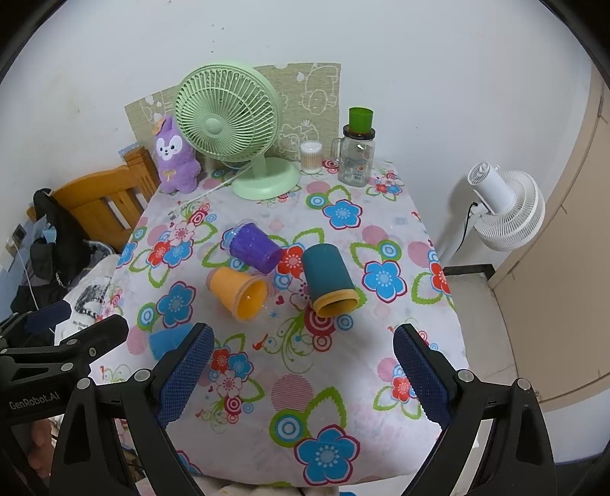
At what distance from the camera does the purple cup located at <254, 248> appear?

37.4 centimeters.

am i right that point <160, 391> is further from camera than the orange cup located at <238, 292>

No.

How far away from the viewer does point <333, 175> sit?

57.7 centimeters.

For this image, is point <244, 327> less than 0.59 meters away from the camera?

Yes.

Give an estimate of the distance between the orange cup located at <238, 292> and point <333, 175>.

41.2 centimeters.

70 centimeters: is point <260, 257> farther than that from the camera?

No.

